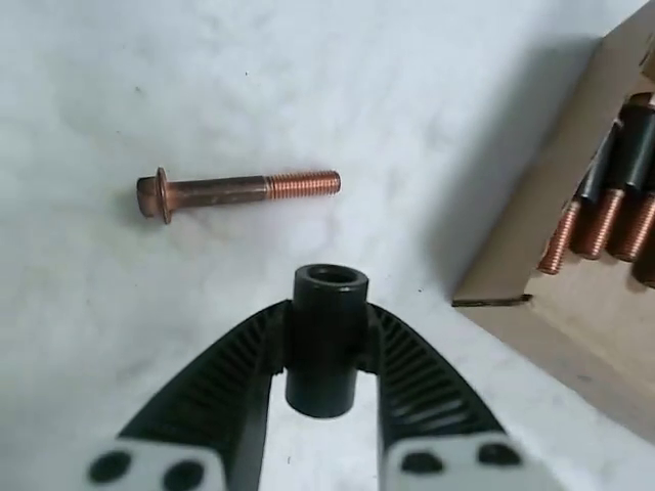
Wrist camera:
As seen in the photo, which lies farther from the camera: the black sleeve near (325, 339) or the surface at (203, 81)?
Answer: The surface at (203, 81).
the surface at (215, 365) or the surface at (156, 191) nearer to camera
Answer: The surface at (215, 365).
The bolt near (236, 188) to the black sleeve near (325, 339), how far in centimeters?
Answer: About 7.6 cm.
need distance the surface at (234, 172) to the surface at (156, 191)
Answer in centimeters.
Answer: About 3.2 cm.
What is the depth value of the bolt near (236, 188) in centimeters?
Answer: About 17.0 cm.
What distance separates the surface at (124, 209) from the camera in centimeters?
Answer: About 17.1 cm.
